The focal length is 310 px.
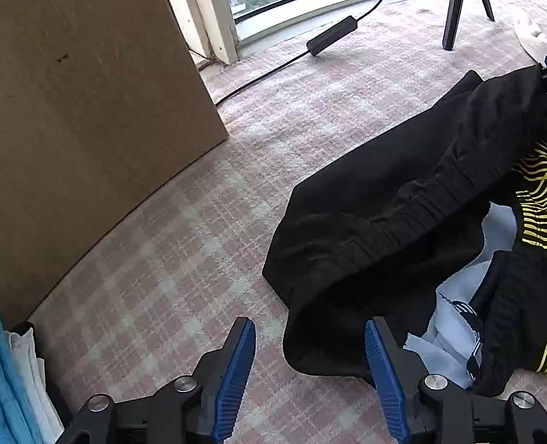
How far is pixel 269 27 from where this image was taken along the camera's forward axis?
13.43 inches

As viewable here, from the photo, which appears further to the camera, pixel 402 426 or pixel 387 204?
pixel 387 204

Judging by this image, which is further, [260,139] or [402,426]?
[260,139]

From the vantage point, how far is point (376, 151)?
0.713ft

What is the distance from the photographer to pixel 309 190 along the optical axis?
0.214 m

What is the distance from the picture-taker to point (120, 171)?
241mm

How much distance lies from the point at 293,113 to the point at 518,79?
211mm

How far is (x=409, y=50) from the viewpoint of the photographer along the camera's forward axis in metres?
0.294

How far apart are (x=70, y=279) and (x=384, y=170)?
28.7 centimetres

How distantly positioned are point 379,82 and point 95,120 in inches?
10.31

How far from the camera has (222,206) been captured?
237mm

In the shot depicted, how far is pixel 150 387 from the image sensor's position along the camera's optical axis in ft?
0.609

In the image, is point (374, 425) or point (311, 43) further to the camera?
point (311, 43)

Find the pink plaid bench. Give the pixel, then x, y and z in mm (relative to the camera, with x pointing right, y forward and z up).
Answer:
[177, 265], at (-74, 223, -32)

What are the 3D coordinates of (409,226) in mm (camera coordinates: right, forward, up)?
(82, 173, -2)

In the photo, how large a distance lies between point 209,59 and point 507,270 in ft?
1.228

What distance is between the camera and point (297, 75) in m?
0.295

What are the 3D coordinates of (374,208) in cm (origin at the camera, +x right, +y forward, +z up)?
(7.0, 20.4, 1.0)
